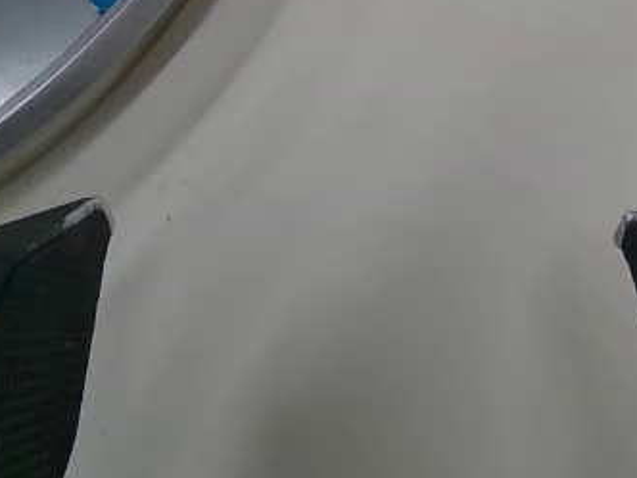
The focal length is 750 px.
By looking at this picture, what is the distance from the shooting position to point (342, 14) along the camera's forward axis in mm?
156

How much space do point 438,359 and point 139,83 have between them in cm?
8.1

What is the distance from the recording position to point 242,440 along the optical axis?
0.12 m

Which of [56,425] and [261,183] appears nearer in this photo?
[56,425]

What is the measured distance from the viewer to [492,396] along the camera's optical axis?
0.406 feet

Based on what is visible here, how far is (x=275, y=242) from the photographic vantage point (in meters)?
0.14

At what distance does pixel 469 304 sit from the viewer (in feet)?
0.43

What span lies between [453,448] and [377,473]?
0.042 ft

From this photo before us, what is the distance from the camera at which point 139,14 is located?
0.13 meters

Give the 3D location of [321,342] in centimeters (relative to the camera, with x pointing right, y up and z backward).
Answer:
(0.0, -1.8, -13.1)

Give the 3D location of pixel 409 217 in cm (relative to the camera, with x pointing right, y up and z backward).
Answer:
(1.7, 0.4, -13.9)

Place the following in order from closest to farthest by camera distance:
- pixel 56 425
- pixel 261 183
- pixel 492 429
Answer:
pixel 56 425, pixel 492 429, pixel 261 183

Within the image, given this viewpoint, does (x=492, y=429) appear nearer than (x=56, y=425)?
No

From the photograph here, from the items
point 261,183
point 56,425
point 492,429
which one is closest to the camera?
point 56,425

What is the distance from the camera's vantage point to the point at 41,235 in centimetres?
8.1

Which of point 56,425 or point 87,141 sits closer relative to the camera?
point 56,425

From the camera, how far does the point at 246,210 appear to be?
0.14m

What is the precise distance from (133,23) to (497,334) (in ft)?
0.28

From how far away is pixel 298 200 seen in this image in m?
0.14

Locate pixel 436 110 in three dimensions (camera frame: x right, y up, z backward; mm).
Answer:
(23, 26, -148)

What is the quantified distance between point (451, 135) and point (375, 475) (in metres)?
0.06
